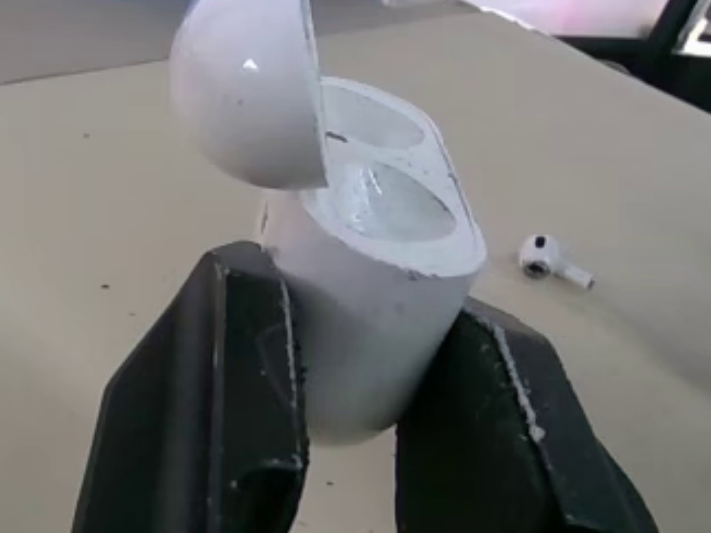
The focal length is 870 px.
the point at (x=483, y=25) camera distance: 68.6 cm
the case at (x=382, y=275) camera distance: 7.7 cm
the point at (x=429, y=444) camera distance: 8.0 cm
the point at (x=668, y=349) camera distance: 33.4 cm
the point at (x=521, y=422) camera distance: 7.0 cm
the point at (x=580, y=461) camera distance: 6.9 cm
